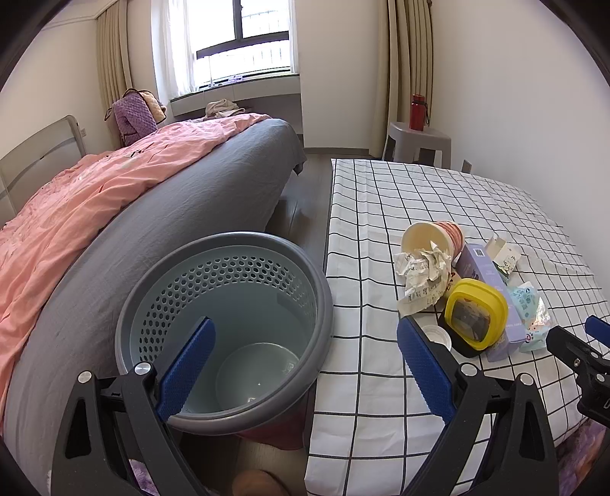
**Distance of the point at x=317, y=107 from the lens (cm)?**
168.1 centimetres

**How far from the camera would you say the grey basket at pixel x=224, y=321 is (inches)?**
15.8 inches

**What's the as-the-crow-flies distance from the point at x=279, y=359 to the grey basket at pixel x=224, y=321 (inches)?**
5.1 inches

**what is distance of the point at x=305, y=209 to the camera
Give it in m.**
1.314 metres

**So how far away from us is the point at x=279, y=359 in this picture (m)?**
0.423 metres

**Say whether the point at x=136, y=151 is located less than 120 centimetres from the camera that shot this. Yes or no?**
Yes

